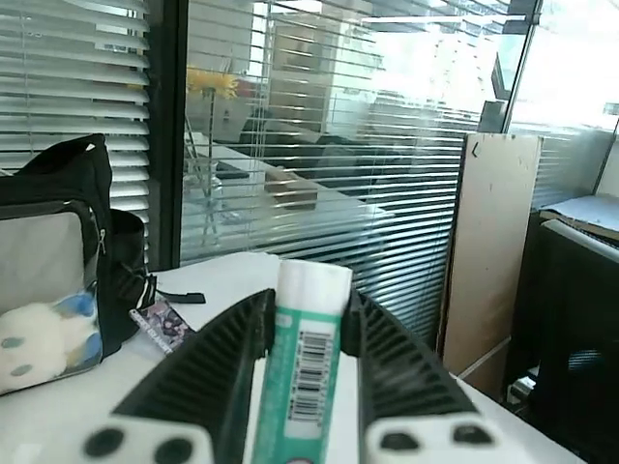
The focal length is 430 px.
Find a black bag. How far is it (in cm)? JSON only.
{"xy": [73, 277], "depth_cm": 42.1}
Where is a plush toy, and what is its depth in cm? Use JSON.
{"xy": [48, 340], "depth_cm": 40.7}
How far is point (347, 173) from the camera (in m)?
0.904
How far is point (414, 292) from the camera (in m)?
1.175
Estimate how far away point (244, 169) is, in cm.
75.4
